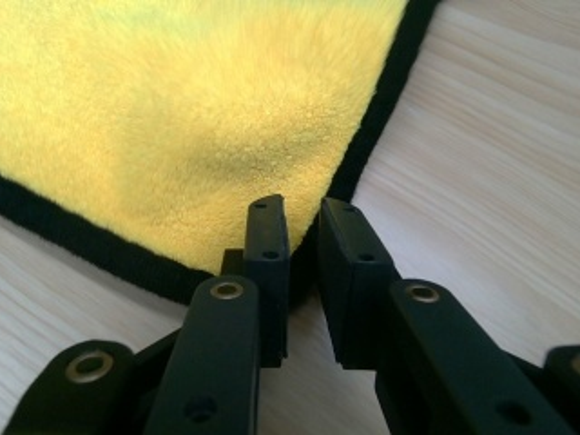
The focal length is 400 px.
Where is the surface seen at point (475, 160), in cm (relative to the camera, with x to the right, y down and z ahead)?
(6.4, -2.0, 13.9)

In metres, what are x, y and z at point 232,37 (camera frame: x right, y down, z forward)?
(-0.021, -0.065, 0.141)

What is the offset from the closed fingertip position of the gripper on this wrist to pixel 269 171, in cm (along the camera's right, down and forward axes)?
(-0.8, -2.0, 0.2)

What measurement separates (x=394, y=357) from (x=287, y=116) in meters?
0.081

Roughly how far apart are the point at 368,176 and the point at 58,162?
3.65 inches

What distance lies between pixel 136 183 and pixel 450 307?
0.269ft

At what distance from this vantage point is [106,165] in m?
0.106

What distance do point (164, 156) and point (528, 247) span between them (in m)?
0.116

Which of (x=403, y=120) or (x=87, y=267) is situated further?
(x=403, y=120)

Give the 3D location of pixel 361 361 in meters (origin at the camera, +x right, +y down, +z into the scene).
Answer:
(0.014, 0.029, 0.079)

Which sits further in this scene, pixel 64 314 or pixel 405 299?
pixel 64 314

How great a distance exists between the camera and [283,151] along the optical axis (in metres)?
0.117

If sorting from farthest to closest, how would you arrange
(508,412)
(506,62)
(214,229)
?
(506,62) → (214,229) → (508,412)

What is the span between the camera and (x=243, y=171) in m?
0.112

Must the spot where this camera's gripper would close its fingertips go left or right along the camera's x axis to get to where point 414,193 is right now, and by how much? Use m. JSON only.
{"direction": "right", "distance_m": 0.038}

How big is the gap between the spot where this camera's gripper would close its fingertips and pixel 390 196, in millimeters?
36

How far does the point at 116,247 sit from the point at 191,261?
20mm

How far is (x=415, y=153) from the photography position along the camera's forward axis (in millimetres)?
136

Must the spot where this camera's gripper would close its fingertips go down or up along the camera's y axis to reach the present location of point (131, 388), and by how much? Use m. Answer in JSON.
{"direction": "down", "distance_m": 0.018}

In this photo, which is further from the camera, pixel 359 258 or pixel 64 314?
pixel 64 314

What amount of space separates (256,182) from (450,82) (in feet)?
0.300

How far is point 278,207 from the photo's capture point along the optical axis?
0.095 meters

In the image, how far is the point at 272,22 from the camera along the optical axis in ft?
0.481

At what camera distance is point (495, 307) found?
0.119 m

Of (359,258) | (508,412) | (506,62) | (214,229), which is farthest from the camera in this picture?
(506,62)

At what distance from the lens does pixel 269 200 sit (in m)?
0.099

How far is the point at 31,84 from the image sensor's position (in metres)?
0.115
